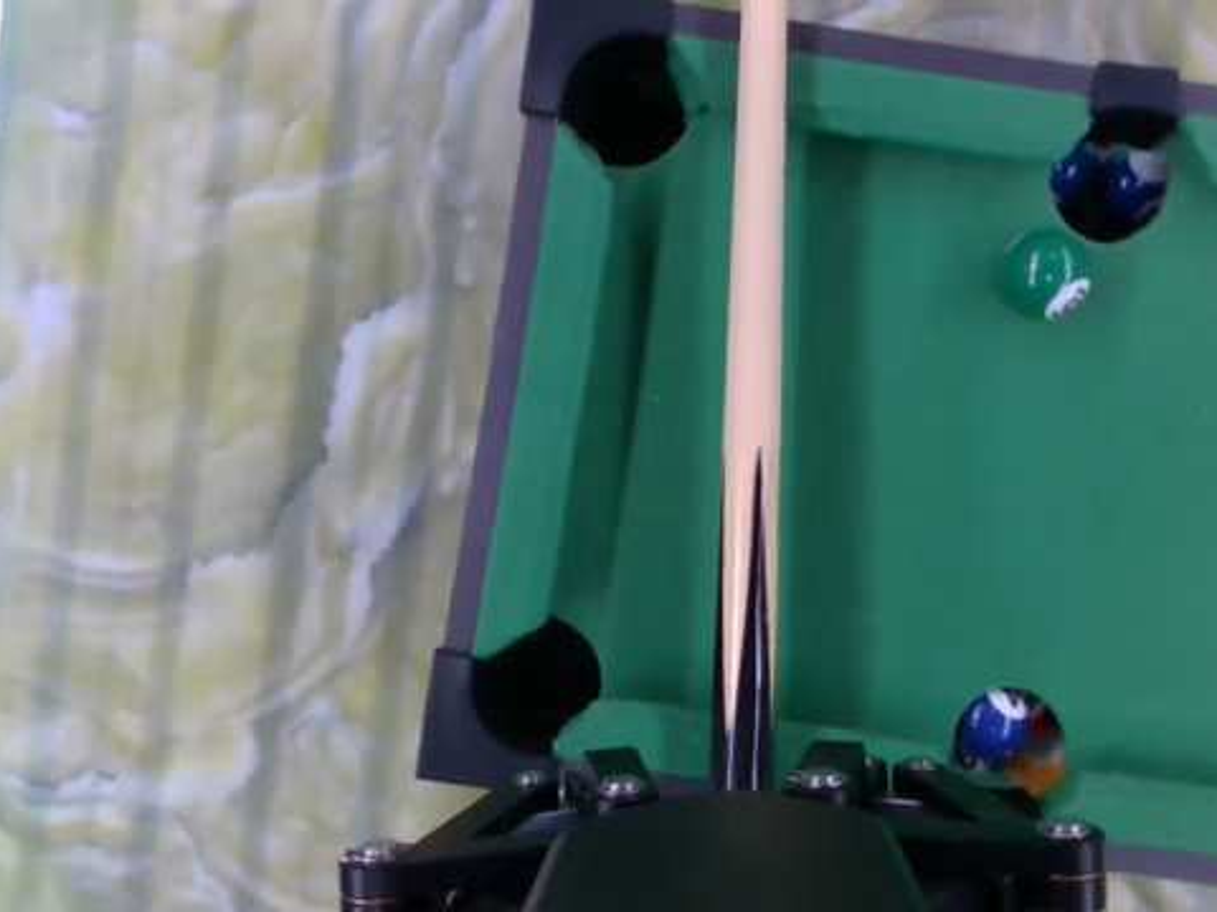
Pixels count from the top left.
The cue stick sits 320 mm from the camera.
The pool ball at pixel (992, 725) has a width of 25 mm.
Measured point to point, the green ball at pixel (1043, 267) and the cue stick at pixel (751, 469) are 102 mm apart.
A gripper closing on the green ball at pixel (1043, 267) needs an opening of about 26 mm.
The pool ball at pixel (992, 725) is at a depth of 358 mm.
